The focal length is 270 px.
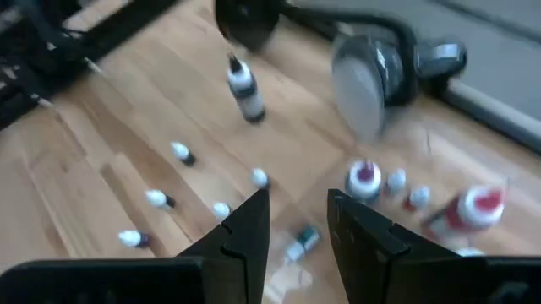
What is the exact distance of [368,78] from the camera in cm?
29.6

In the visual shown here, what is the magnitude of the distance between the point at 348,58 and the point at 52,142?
1.594ft

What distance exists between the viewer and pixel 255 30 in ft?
1.406

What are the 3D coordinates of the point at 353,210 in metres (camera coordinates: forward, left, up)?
(0.083, -0.024, -0.018)

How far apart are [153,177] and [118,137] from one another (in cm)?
10.5

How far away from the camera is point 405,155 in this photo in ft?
1.153

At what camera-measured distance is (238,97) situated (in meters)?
0.352

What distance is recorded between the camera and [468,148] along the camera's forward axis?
0.342 m

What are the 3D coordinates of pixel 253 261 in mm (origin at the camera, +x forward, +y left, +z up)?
(69, 5, -27)

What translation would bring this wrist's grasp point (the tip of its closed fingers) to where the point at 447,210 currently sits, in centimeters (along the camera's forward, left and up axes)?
(13.3, -14.4, -3.3)

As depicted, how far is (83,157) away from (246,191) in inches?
10.91

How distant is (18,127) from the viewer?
0.480m

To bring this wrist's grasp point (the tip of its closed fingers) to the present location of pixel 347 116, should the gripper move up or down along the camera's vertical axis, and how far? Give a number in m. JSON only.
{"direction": "up", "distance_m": 0.067}

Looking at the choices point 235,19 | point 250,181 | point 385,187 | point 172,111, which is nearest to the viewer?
point 385,187

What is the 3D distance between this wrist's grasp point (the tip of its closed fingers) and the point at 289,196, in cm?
24.6

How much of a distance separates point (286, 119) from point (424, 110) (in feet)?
0.630

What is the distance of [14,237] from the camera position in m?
0.385

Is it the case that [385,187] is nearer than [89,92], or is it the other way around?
[385,187]

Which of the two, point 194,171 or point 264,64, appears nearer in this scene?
point 194,171

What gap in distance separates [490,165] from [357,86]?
192mm

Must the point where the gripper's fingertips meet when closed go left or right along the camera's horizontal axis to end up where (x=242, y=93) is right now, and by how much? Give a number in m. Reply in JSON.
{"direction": "left", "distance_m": 0.051}

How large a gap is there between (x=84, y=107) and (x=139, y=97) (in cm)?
10.4

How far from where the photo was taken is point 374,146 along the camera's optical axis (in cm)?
36.4

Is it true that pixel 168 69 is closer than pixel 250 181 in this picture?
No

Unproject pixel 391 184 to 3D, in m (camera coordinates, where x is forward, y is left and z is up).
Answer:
(0.302, -0.130, -0.035)

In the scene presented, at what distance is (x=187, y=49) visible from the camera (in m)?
0.502

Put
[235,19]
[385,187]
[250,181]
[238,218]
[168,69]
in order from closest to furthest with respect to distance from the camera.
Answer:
[238,218]
[385,187]
[250,181]
[235,19]
[168,69]
